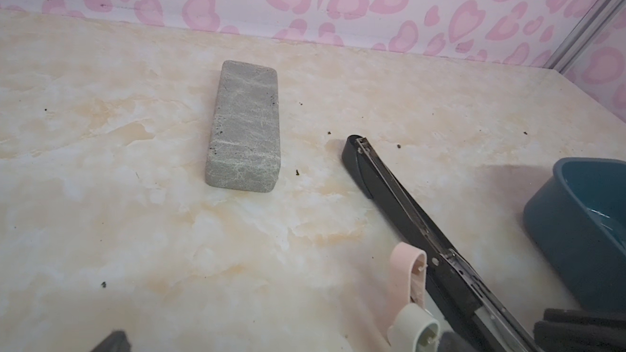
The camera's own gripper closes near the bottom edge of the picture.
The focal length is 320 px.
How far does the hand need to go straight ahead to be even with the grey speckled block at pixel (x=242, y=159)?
190 millimeters.
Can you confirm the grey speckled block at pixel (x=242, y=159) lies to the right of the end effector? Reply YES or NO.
NO.
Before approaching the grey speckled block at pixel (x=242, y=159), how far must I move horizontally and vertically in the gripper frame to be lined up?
Left: 29 millimeters, down: 31 millimeters.
